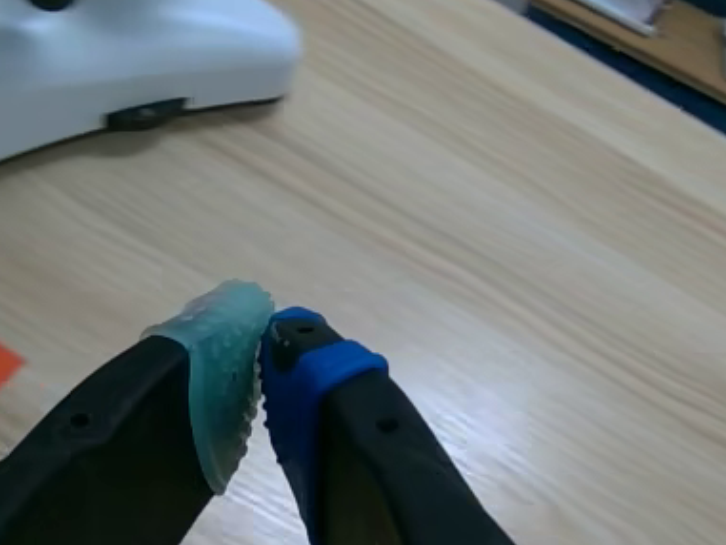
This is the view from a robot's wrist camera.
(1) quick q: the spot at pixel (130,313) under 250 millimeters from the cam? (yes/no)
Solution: No.
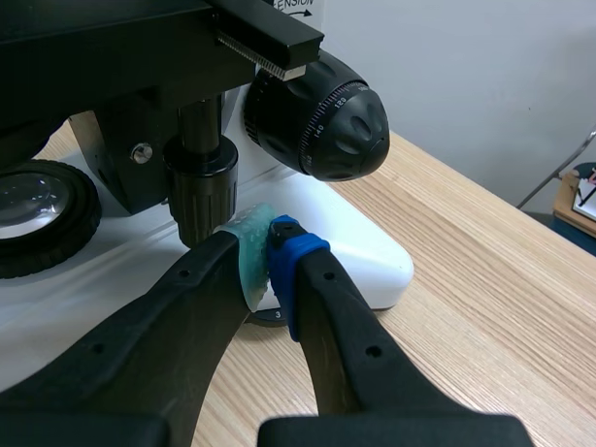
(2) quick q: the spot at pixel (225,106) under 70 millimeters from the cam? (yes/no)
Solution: No.
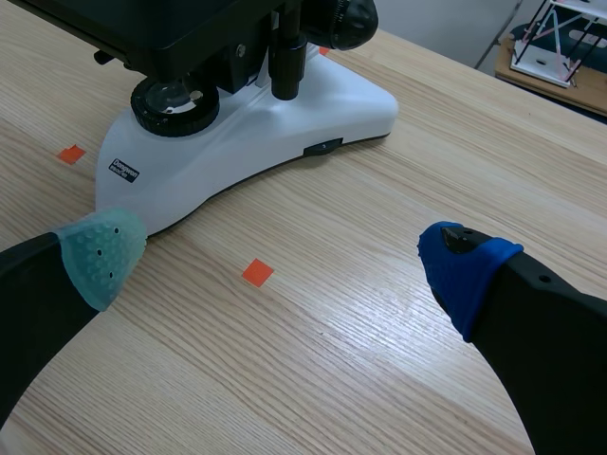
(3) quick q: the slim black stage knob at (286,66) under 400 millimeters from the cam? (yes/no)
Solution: Yes.
